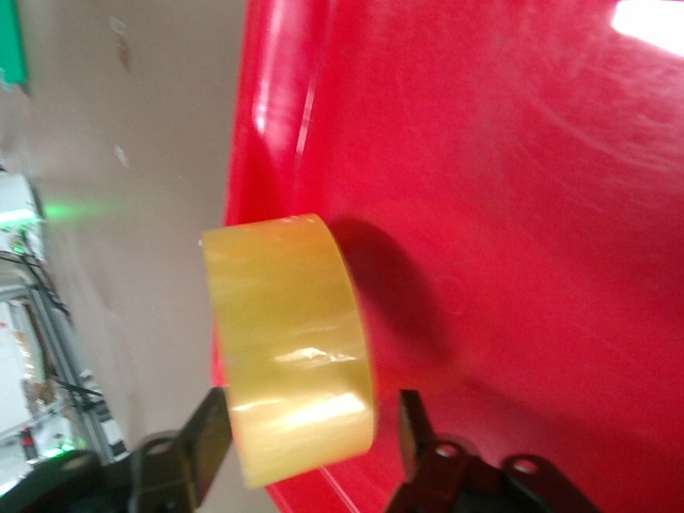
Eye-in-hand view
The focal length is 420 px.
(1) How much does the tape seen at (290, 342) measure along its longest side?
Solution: 9.4 cm
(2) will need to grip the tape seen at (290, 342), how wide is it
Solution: 4.6 cm
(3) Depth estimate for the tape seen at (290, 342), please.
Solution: 13.2 cm
